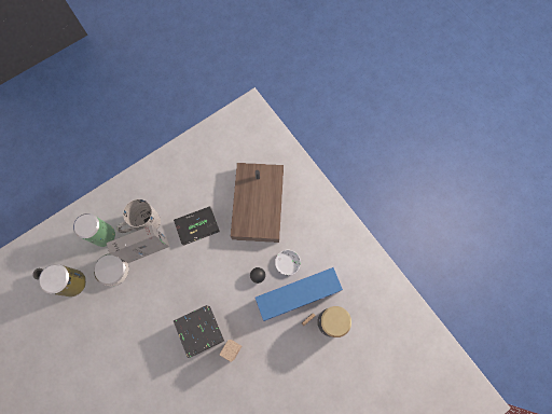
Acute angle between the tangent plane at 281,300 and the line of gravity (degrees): 90°
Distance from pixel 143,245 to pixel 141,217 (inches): 6 inches
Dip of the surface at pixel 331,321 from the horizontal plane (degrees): 0°
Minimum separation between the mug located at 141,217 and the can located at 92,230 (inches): 1 inch
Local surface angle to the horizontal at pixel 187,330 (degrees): 0°
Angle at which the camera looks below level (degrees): 74°
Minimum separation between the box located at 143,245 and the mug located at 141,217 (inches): 1 inch
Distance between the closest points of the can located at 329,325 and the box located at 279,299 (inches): 1 inch
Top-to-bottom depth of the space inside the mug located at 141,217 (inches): 4 inches
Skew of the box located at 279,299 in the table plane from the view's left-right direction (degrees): 21°
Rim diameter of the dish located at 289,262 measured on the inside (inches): 3 inches
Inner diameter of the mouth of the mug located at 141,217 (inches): 3 inches
